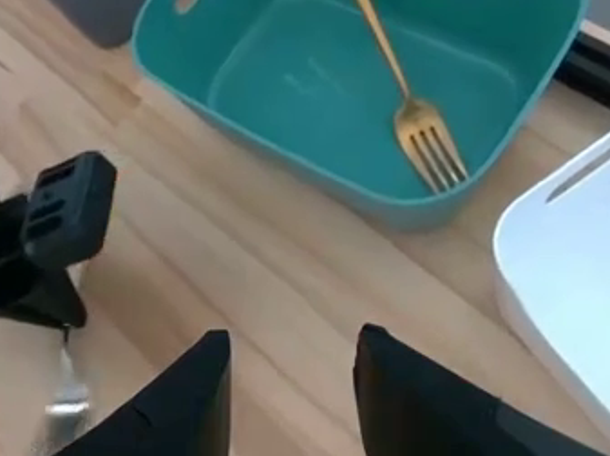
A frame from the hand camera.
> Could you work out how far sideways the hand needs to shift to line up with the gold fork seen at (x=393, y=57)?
7.3 cm right
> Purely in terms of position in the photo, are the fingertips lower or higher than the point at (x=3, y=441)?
Higher
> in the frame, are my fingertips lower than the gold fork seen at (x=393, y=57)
Yes
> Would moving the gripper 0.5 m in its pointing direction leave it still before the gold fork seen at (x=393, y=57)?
No
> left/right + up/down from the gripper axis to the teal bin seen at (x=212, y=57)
3.2 cm left and 3.9 cm up
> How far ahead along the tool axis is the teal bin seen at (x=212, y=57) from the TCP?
29.8 cm
